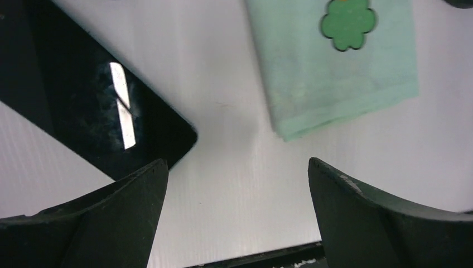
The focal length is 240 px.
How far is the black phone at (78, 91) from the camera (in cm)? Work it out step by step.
True span ≈ 7.0 cm
Edge pixels: (44, 131), (111, 55)
Apparent span = √((111 - 44)² + (131 - 55)²) = 101 px
Distance = focal length · true span / apparent span = 240 · 7.0 / 101 = 16.6 cm
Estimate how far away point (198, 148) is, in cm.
19.6
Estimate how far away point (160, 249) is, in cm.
20.9
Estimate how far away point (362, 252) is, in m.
0.08
